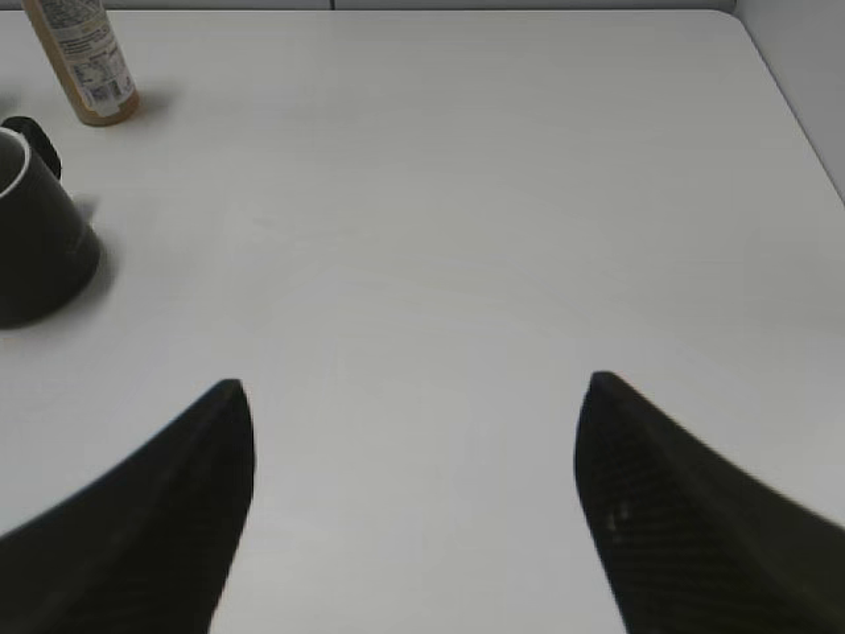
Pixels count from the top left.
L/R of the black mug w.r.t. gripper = Left
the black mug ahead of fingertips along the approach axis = 0.258 m
